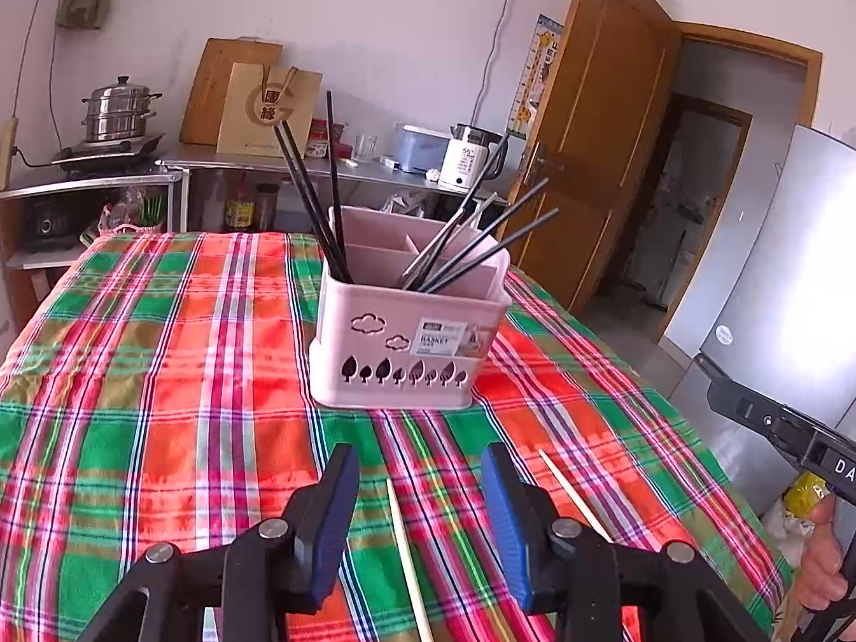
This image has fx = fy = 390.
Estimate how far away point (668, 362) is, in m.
2.489
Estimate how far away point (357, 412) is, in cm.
32.0
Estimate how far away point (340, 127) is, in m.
1.383
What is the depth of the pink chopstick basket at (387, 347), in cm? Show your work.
Real span ~ 14.2 cm
Opposite edges: (319, 303), (495, 332)
Apparent span = sqrt((495 - 319)**2 + (332 - 303)**2) = 178 px
Distance from the camera = focal length * real span / apparent span = 390 * 14.2 / 178 = 31.1 cm
